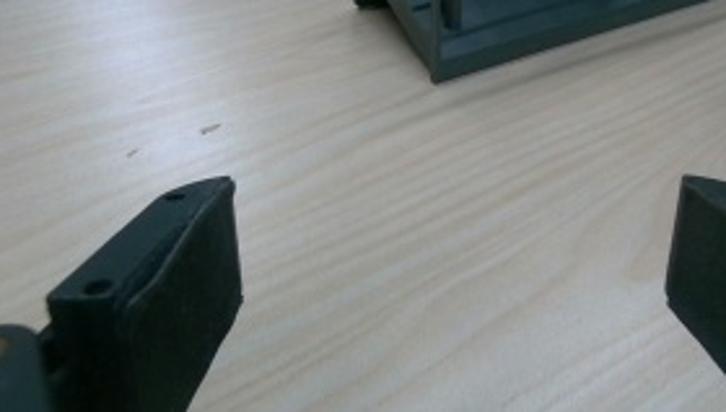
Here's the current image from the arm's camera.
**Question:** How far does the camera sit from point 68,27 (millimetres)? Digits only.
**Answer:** 327

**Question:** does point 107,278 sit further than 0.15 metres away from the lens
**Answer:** No.

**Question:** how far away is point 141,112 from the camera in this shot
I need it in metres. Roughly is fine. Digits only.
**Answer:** 0.26

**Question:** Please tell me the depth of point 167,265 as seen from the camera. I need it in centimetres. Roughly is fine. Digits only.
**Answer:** 8

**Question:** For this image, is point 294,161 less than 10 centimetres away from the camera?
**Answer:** No.

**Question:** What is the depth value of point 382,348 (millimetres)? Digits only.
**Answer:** 171

